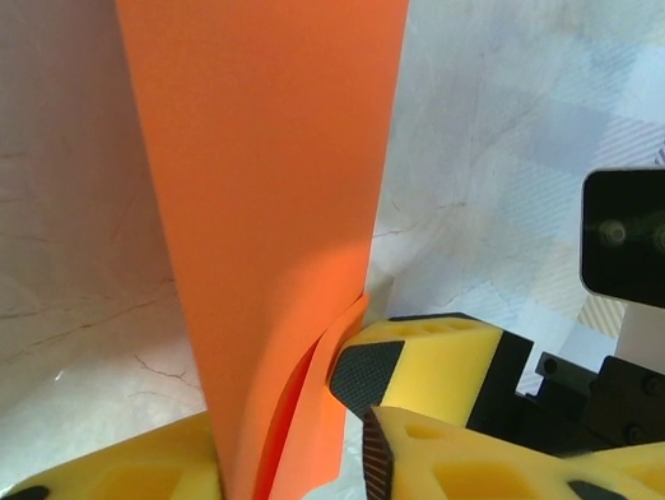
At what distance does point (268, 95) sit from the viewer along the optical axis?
90mm

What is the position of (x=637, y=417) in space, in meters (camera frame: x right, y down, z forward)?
(0.089, 0.049, 0.152)

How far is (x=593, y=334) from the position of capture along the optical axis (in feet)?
2.079

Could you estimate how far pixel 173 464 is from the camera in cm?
6.9

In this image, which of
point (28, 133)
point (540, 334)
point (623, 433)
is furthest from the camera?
point (540, 334)

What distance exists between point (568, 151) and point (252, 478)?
26.2cm

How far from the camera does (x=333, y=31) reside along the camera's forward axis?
0.324 feet

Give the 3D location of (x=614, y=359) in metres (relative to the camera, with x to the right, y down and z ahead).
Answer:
(0.088, 0.034, 0.162)

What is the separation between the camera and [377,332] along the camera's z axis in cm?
16.5

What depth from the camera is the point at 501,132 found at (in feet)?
0.653

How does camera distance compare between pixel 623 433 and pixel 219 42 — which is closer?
pixel 219 42

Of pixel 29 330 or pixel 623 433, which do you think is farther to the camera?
pixel 623 433

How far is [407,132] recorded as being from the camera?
0.145m

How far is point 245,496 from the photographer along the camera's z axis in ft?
0.282

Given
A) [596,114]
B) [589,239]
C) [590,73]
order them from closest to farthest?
[589,239] < [590,73] < [596,114]

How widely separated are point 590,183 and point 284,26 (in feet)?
0.420

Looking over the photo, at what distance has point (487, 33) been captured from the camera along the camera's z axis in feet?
0.518

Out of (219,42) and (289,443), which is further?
(289,443)

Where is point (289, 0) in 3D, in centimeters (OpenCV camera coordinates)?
(-0.8, -4.4, 8.7)

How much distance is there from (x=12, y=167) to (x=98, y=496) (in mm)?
46

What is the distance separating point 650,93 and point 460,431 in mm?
422

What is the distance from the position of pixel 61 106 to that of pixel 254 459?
2.74 inches

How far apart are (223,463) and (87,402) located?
41 mm
